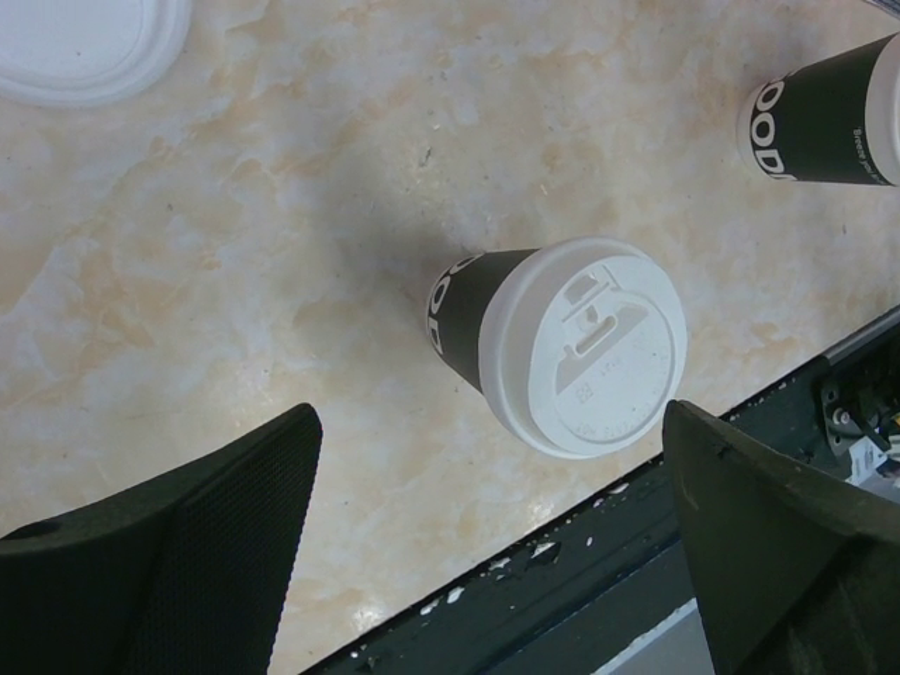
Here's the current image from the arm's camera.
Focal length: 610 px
(1) How much does the wrist need to advance for the fingertips to be even with the white lid @ (56, 52) (millimeters)?
Solution: 141 mm.
(2) Do you need to move left to be aligned with the white lid @ (56, 52)? Write 1 for yes and 0 for no.
Solution: 1
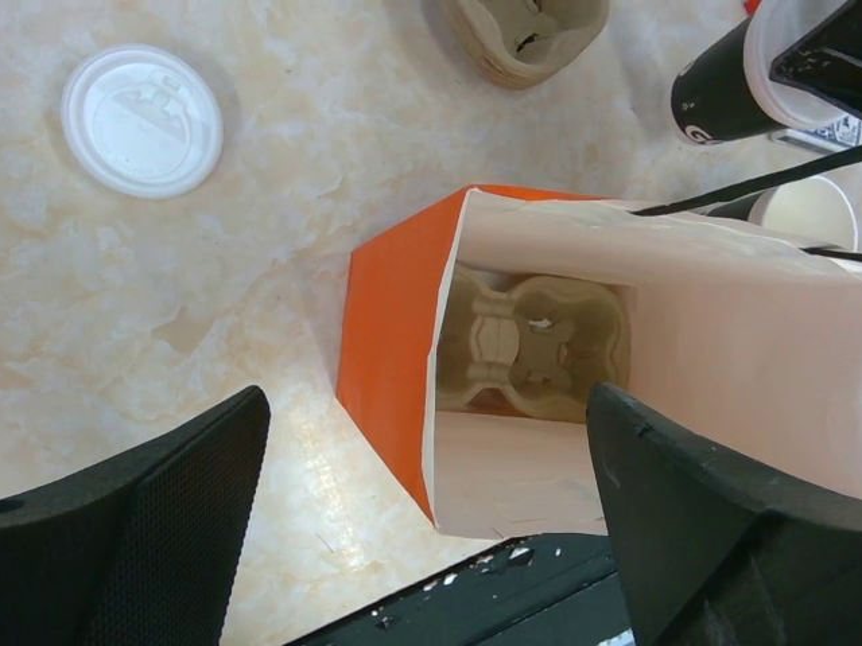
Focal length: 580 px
(3) How much does the wrist need to advance for the fingertips to be even with the bag @ (792, 353) (millimeters)?
Solution: 92 mm.
(4) Do you need to move left to be aligned with the bag @ (792, 353)? Write 1 for yes and 0 for no.
Solution: 0
